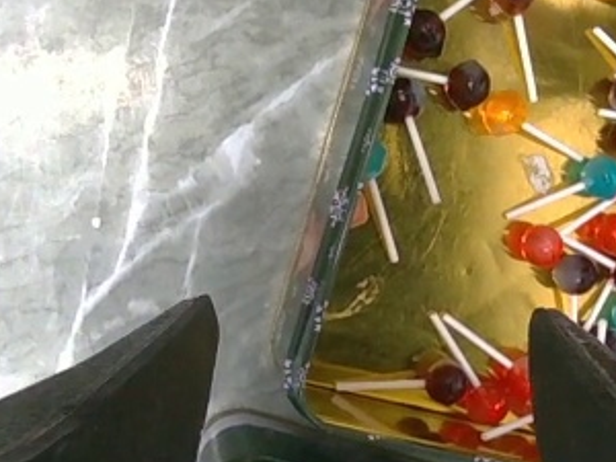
Q: What depth does the camera see the spot at pixel (430, 395) at? A rough figure will do.
A: ~259 mm
Q: Does the gap between the lens and the spot at pixel (436, 440) exceed 130 mm? Yes or no?
A: yes
Q: Is the separation between the spot at pixel (134, 218) and the camera under 100 mm? Yes or no?
A: no
Q: How much more distant than the spot at pixel (292, 380) is the spot at pixel (327, 64)? A rough figure will do.
A: ~44 mm
Q: What distance separates the spot at pixel (237, 374) from the camera? A rough figure will do.
A: ~261 mm
Q: How far is the spot at pixel (524, 243) from me, looking through this camera? A rough figure will do.
A: ~262 mm
